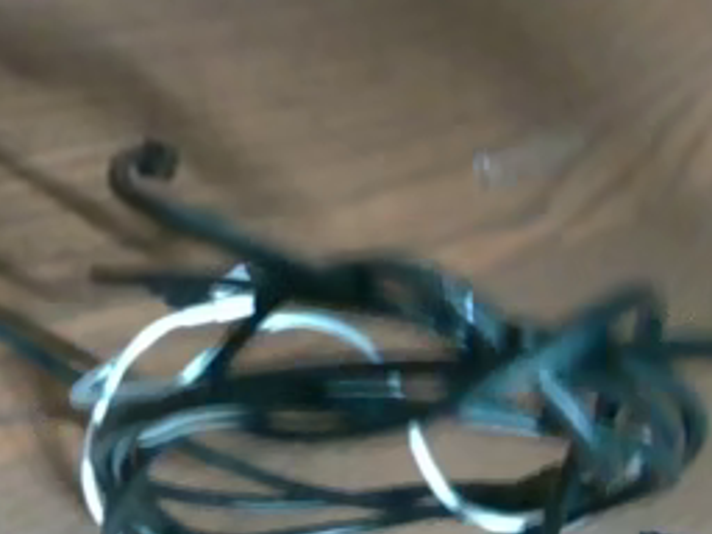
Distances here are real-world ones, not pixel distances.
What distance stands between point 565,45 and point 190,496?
0.31 meters

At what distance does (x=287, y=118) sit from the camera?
1.167ft

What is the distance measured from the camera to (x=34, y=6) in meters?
0.29

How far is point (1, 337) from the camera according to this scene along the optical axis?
265 mm

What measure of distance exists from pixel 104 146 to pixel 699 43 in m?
0.40

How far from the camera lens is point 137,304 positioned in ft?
0.98

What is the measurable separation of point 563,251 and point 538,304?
0.111 feet

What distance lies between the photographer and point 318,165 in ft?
1.18

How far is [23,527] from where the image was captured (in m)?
0.26

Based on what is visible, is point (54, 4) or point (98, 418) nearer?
point (98, 418)

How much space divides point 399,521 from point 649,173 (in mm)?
252

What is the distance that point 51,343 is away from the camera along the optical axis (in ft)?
0.91

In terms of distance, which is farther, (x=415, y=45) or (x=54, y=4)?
(x=415, y=45)

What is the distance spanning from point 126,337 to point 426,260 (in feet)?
0.47

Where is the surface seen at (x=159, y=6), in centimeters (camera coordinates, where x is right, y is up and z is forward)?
(-7.3, 9.6, 32.7)

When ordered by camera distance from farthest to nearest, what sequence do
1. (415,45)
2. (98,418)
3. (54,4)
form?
(415,45) > (54,4) > (98,418)

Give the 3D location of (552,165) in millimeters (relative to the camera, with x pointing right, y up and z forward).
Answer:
(91, 48, 452)

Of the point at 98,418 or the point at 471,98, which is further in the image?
the point at 471,98

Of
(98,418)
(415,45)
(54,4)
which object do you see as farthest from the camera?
(415,45)

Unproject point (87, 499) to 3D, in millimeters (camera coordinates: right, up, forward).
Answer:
(-84, -73, 273)

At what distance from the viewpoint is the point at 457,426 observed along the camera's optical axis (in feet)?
1.24

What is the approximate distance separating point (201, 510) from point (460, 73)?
0.23 meters

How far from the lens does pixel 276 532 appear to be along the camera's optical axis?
1.031 feet
